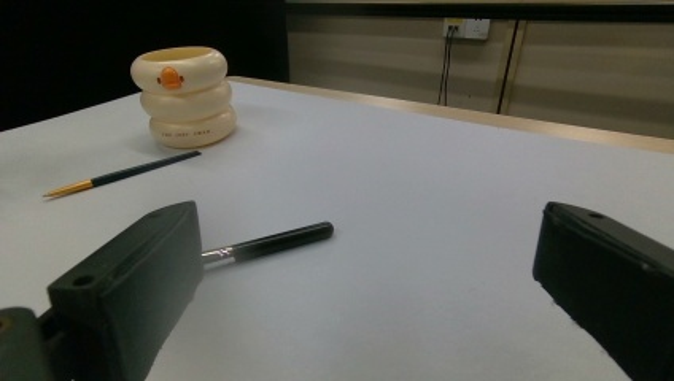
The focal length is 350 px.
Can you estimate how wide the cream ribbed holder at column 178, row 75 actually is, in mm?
97 mm
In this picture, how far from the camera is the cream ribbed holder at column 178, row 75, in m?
0.348 m
